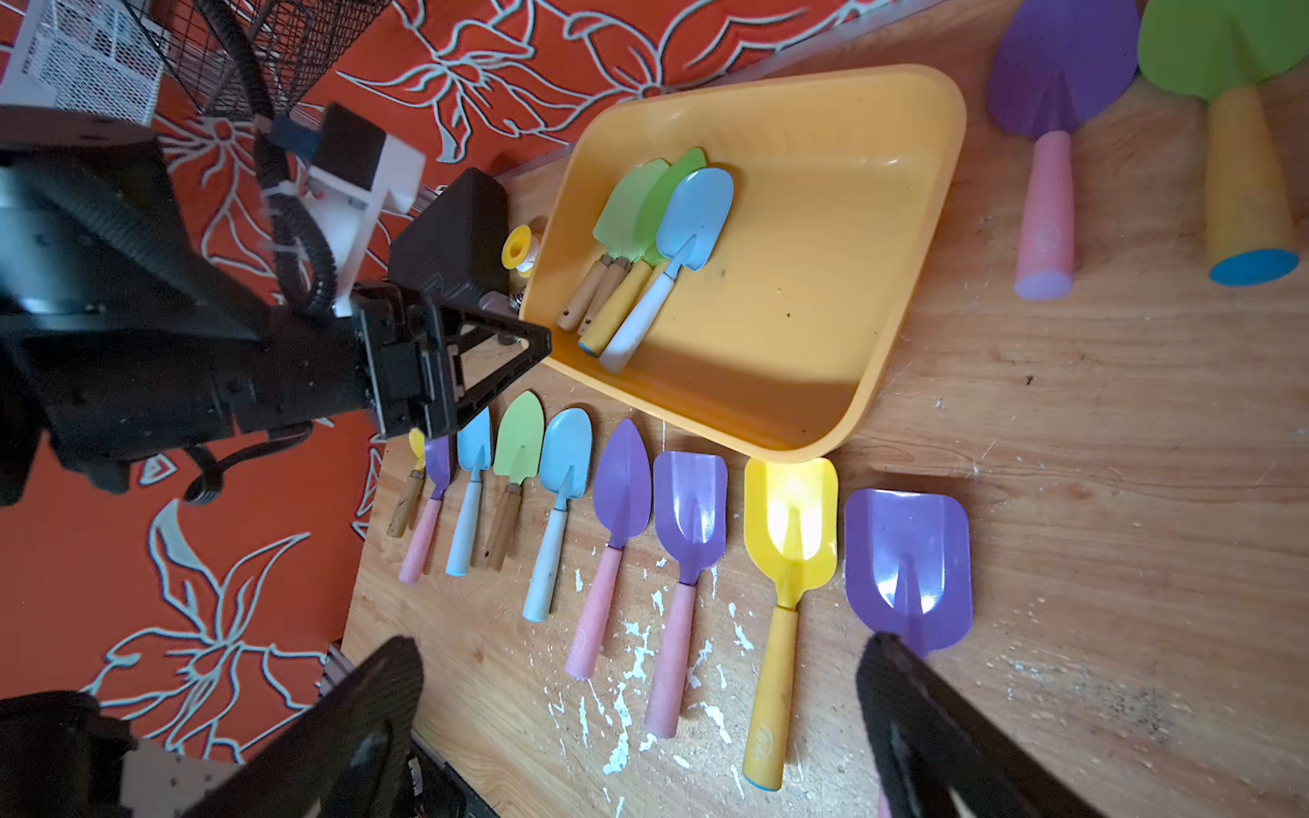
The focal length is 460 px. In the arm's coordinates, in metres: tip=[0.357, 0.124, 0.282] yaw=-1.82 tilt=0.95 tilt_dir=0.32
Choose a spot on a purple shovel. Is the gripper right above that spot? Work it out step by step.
Purple shovel: pixel (688, 475)
Spot straight below the gripper: (890, 586)
Error right in the picture ≈ -0.141 m
Error up in the picture ≈ 0.077 m
Picture right, in the arm's axes = (cos(yaw), sin(yaw)) = (cos(-1.82), sin(-1.82)) = (-0.247, -0.969)
Picture up, in the arm's axes = (-sin(yaw), cos(yaw)) = (0.969, -0.247)
Move = error right · picture right + error up · picture up = -0.141 · (-0.247, -0.969) + 0.077 · (0.969, -0.247) = (0.109, 0.118) m
New position = tip + move = (0.357, 0.124) + (0.109, 0.118) = (0.466, 0.242) m
Distance to move = √(0.109² + 0.118²) = 0.161 m
Lined up (within 0.02 m)? 0.161 ≥ 0.02, so no
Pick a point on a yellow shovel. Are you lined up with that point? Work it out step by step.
Yellow shovel: pixel (788, 492)
Spot straight below the gripper: (890, 586)
Error right in the picture ≈ -0.057 m
Error up in the picture ≈ 0.058 m
Picture right, in the arm's axes = (cos(yaw), sin(yaw)) = (cos(-1.82), sin(-1.82)) = (-0.247, -0.969)
Picture up, in the arm's axes = (-sin(yaw), cos(yaw)) = (0.969, -0.247)
Move = error right · picture right + error up · picture up = -0.057 · (-0.247, -0.969) + 0.058 · (0.969, -0.247) = (0.070, 0.041) m
New position = tip + move = (0.357, 0.124) + (0.070, 0.041) = (0.427, 0.165) m
Distance to move = √(0.070² + 0.041²) = 0.081 m
Lined up (within 0.02 m)? 0.081 ≥ 0.02, so no
